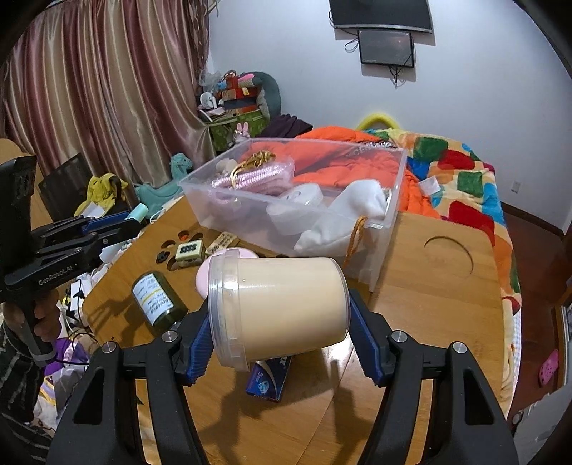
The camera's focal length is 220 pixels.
- checking depth order, the patchwork quilt @ 461,178 or the point at 124,231 nearer the camera?
- the point at 124,231
- How long would a straight line from the patchwork quilt @ 461,178 to the point at 242,166 be, in centimetres?
- ~67.6 centimetres
- Work out how far the point at 242,166 is from the camera's viewpoint. Use centimetres.
- ~26.2 centimetres
- So how far away from us is the point at 429,104 in this picture, in centimetres?
- ~111.9 centimetres
- How far away from the viewer does the point at 219,165 sit, in centimetres?
- ~31.1 centimetres
